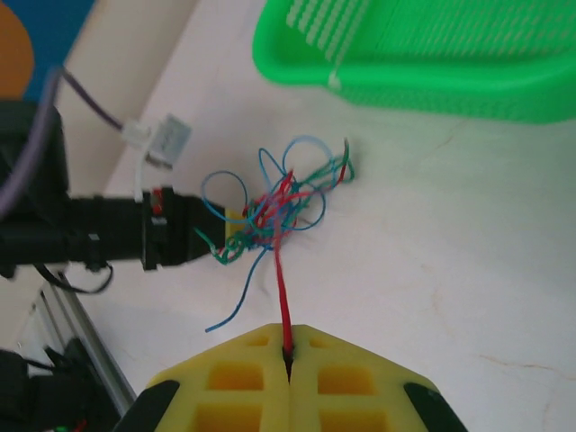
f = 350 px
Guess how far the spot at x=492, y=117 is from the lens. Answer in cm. About 23.3cm.
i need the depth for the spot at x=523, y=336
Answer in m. The camera is 0.196m from the spot at x=523, y=336.
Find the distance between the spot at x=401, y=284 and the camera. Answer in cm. Approximately 24.8cm.
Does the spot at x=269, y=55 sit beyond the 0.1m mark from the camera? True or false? true
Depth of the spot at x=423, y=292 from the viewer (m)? About 0.237m from the camera.
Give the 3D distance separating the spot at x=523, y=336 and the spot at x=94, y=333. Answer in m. That's roughly 0.510m.
